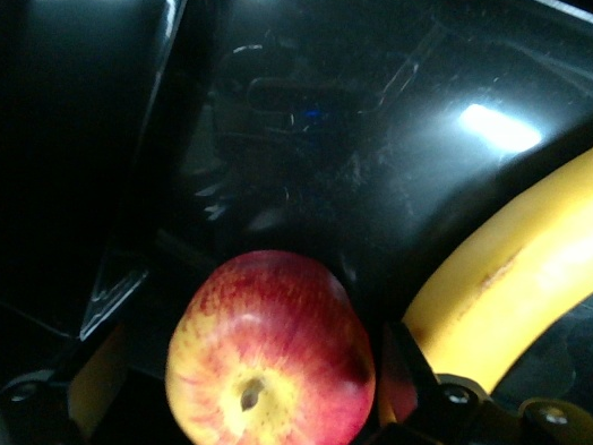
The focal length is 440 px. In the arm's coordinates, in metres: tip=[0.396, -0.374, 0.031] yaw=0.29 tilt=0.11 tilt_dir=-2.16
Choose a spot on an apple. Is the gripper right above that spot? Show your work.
Apple: pixel (271, 353)
Going straight down, the gripper lands at: (254, 353)
Offset right in the picture ≈ 0.011 m
Offset up in the picture ≈ 0.018 m
Picture right, in the arm's axes = (cos(yaw), sin(yaw)) = (cos(0.29), sin(0.29)) = (0.958, 0.286)
Picture up, in the arm's axes = (-sin(yaw), cos(yaw)) = (-0.286, 0.958)
Move = offset right × picture right + offset up × picture up = 0.011 × (0.958, 0.286) + 0.018 × (-0.286, 0.958) = (0.005, 0.020) m
Goal = tip + move = (0.396, -0.374) + (0.005, 0.020) = (0.401, -0.354) m
Length of the move = √(0.005² + 0.020²) = 0.021 m
Lined up (within 0.02 m)? 0.021 ≥ 0.02, so no
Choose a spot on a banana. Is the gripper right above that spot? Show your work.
Banana: pixel (540, 272)
Going straight down, the gripper lands at: (254, 353)
Offset right in the picture ≈ 0.101 m
Offset up in the picture ≈ 0.033 m
Picture right, in the arm's axes = (cos(yaw), sin(yaw)) = (cos(0.29), sin(0.29)) = (0.958, 0.286)
Picture up, in the arm's axes = (-sin(yaw), cos(yaw)) = (-0.286, 0.958)
Move = offset right × picture right + offset up × picture up = 0.101 × (0.958, 0.286) + 0.033 × (-0.286, 0.958) = (0.087, 0.060) m
Goal = tip + move = (0.396, -0.374) + (0.087, 0.060) = (0.483, -0.314) m
Length of the move = √(0.087² + 0.060²) = 0.106 m
Lined up (within 0.02 m)? 0.106 ≥ 0.02, so no
